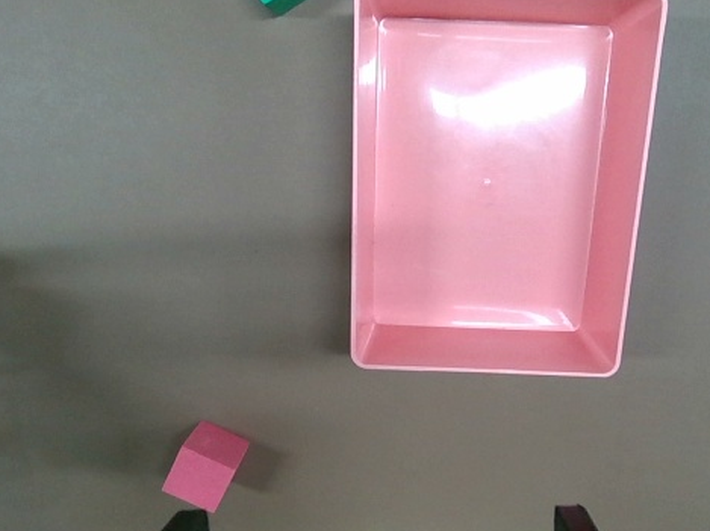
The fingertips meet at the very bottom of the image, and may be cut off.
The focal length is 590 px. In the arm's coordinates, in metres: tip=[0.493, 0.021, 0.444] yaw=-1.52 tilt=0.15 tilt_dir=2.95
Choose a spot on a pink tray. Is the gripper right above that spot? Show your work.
Pink tray: at (630, 180)
Where the gripper would land: (421, 248)
Offset right in the picture ≈ 0.181 m
Offset up in the picture ≈ 0.071 m
Picture right, in the arm's axes = (cos(yaw), sin(yaw)) = (cos(-1.52), sin(-1.52)) = (0.051, -0.999)
Picture up, in the arm's axes = (-sin(yaw), cos(yaw)) = (0.999, 0.051)
Move = offset right * picture right + offset up * picture up = 0.181 * (0.051, -0.999) + 0.071 * (0.999, 0.051) = (0.080, -0.177) m
Goal = tip + move = (0.493, 0.021) + (0.080, -0.177) = (0.573, -0.156) m
Distance to move = sqrt(0.080^2 + (-0.177)^2) = 0.194 m
Lined up (within 0.02 m)? 0.194 >= 0.02, so no
